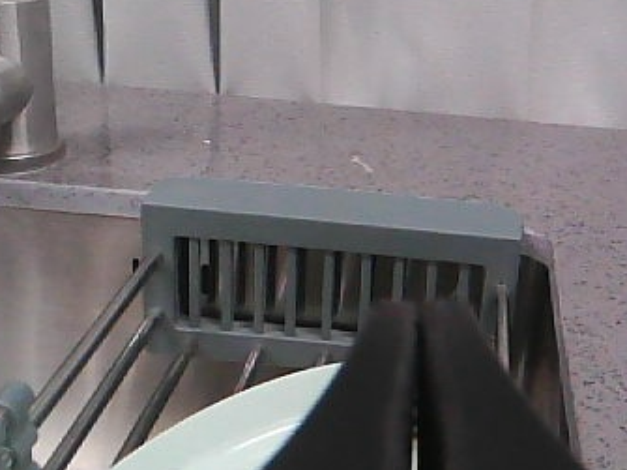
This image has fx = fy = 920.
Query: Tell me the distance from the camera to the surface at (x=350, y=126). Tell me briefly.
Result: Depth: 57.1 centimeters.
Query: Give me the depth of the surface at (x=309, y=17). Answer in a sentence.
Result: It's about 59.2 centimeters away.
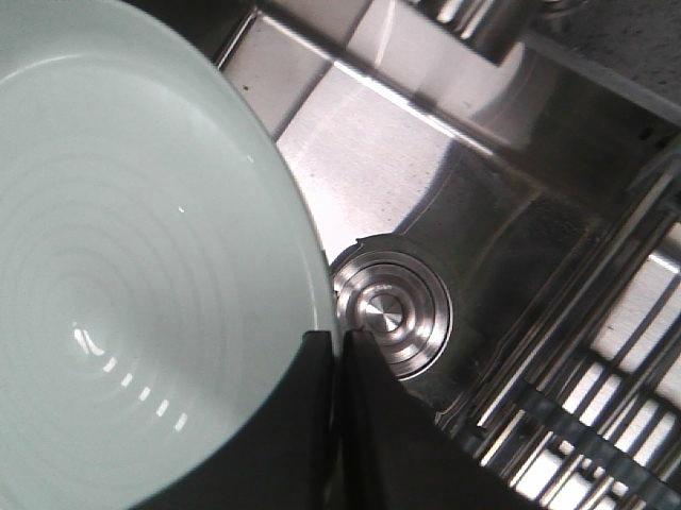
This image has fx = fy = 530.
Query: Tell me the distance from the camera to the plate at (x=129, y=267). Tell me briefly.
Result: Depth: 14.6 centimeters.
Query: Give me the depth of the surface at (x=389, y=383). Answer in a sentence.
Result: It's about 9.2 centimeters away.
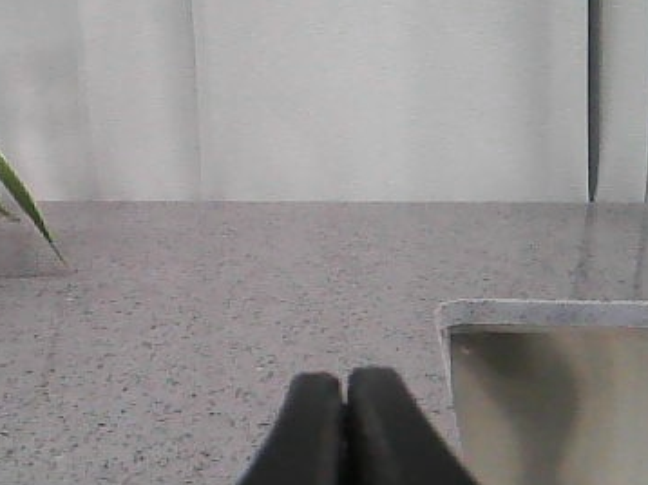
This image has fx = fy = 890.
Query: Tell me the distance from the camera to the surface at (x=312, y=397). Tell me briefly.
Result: Depth: 10.4 centimeters.
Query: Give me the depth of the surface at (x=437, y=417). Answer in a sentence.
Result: It's about 37.1 centimeters away.
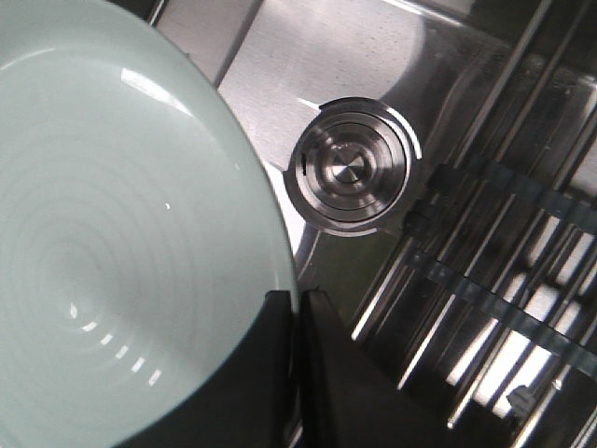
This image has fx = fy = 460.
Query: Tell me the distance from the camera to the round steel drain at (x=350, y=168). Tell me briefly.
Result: Depth: 43.8 centimeters.
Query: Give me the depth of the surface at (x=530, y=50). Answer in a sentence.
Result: It's about 32.9 centimeters away.
